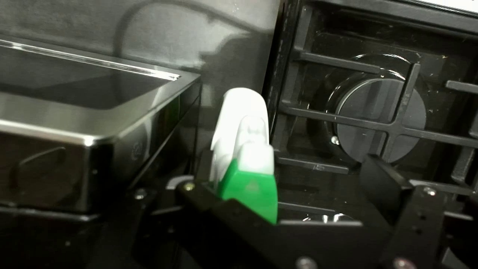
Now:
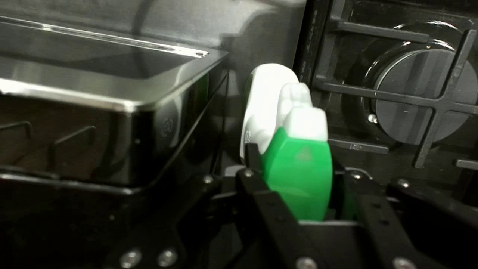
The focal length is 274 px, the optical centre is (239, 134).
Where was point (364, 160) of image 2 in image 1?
[329, 178]
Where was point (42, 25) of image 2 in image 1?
[12, 44]
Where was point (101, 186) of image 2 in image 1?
[58, 213]
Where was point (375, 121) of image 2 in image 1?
[337, 142]
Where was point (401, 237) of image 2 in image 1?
on the gripper
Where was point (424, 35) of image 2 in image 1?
[376, 67]
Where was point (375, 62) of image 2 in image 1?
[337, 88]
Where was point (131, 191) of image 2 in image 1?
[88, 218]
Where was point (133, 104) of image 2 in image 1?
[92, 138]
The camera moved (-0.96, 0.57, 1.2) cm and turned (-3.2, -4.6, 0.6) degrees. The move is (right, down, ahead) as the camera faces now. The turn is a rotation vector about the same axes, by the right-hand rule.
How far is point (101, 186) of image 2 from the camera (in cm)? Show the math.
Match in image 1: (58, 213)
Lens distortion: small
Corrected for the turn = (58, 213) rotated by (3.2, 4.6, -0.6) degrees = (91, 195)
Parallax in x = 91 - 101 = -10 px
Pixels from centre = 91 - 239 = -148 px
Depth = (focal length · move right - pixels from centre · move ahead) / parallax = (274 · (-0.96) - (-148) · 1.2) / (-10) = (-263.04 - (-177.6)) / (-10) = -85.44 / (-10) = 8.5 cm
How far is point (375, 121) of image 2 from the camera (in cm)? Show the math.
Match in image 1: (337, 142)
Lens distortion: small
Corrected for the turn = (337, 142) rotated by (3.2, 4.6, -0.6) degrees = (363, 126)
Parallax in x = 363 - 375 = -12 px
Pixels from centre = 363 - 239 = 124 px
Depth = (focal length · move right - pixels from centre · move ahead) / parallax = (274 · (-0.96) - 124 · 1.2) / (-12) = (-263.04 - 148.8) / (-12) = -411.84 / (-12) = 34.3 cm
